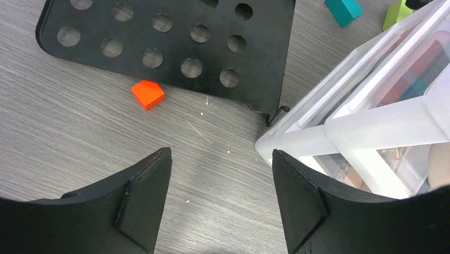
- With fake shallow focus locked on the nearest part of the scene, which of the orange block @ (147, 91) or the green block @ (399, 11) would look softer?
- the green block
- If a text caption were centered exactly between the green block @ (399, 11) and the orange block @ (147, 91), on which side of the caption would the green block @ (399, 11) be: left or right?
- right
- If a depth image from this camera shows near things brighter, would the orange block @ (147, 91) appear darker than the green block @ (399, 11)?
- no
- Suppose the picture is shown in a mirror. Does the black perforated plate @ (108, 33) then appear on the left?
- no
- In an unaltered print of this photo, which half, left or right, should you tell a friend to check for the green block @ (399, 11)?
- right
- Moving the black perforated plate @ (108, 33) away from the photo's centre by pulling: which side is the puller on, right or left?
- left
